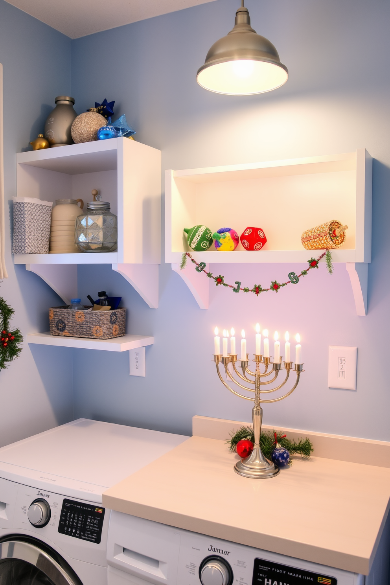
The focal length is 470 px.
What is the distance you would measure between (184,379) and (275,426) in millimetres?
402

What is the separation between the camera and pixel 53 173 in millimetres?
1996

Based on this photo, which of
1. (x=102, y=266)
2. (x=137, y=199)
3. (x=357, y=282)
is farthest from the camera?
(x=102, y=266)

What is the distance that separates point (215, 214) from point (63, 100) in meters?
0.77

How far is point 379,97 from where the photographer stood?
1459mm

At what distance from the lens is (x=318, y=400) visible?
5.28 feet

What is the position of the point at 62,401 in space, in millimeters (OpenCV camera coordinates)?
(-594, 490, 2092)

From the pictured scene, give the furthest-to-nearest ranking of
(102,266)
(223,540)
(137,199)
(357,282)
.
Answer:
(102,266) → (137,199) → (357,282) → (223,540)

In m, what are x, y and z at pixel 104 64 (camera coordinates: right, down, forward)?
(-0.38, -0.97, 1.98)

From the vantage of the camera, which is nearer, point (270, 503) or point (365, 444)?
point (270, 503)

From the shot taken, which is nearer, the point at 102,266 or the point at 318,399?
the point at 318,399

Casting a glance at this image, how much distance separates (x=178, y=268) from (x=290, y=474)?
75cm

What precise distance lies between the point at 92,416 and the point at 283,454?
98 cm

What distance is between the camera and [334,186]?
1.52 m

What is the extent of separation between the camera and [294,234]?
1588mm

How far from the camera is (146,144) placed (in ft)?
6.13

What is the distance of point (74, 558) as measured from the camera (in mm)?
1352

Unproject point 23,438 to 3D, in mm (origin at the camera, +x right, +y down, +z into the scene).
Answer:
(-689, 589, 1873)

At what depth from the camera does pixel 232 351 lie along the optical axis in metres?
1.50

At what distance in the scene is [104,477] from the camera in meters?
1.46

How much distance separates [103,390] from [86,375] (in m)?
0.11

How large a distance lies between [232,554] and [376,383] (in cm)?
72

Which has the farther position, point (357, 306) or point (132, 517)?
point (357, 306)
